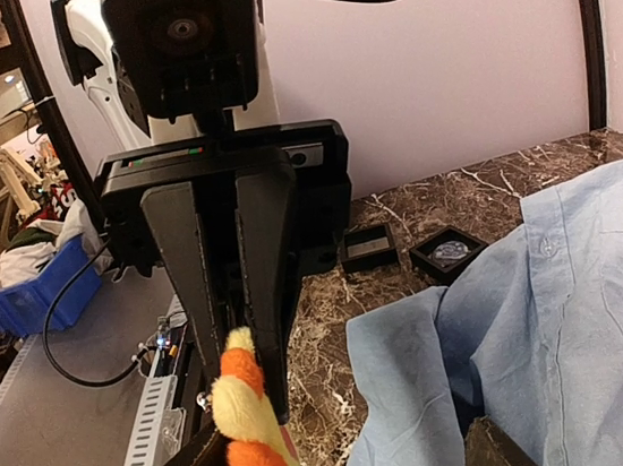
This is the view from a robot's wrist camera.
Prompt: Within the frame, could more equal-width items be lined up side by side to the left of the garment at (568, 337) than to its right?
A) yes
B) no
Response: A

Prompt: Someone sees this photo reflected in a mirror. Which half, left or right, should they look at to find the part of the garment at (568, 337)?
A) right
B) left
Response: B

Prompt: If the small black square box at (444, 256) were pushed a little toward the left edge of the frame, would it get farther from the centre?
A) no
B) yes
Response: A

